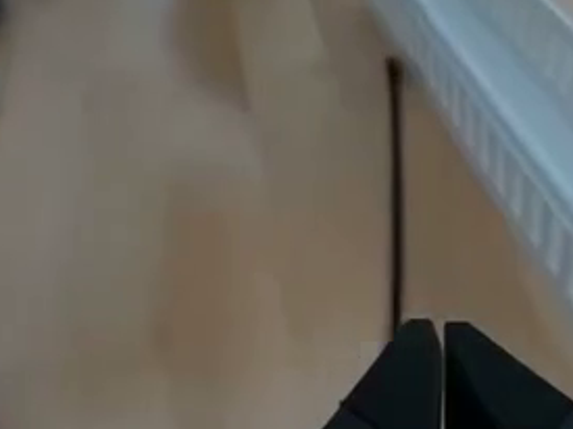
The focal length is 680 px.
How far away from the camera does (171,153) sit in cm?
32.5

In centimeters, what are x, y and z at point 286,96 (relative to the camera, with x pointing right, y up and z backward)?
(0.1, 5.8, -33.8)

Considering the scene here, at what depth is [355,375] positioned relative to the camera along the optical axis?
0.770ft

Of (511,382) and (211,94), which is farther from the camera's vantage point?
(211,94)

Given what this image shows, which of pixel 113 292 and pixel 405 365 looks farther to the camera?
pixel 113 292

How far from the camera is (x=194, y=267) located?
27.6 centimetres

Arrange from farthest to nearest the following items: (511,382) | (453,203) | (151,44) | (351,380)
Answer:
(151,44) → (453,203) → (351,380) → (511,382)

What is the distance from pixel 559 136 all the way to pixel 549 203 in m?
0.08

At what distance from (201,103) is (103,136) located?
5.0 cm

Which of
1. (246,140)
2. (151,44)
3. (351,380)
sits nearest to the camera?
(351,380)

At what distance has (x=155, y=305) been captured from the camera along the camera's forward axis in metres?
0.27

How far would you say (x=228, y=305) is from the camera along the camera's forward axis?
0.26 meters

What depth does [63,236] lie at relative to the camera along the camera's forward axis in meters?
0.30

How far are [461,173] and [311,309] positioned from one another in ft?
0.29

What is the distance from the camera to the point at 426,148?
0.29m

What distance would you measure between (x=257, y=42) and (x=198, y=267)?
154 mm

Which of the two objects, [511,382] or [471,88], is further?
[471,88]

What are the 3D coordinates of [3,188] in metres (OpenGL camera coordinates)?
(-0.130, 0.012, -0.330)

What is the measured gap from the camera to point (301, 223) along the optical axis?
280mm

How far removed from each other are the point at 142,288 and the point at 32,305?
0.145 feet

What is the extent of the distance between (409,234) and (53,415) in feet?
0.48

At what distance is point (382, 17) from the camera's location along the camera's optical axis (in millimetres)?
360

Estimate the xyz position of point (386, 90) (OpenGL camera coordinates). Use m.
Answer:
(0.050, 0.060, -0.329)
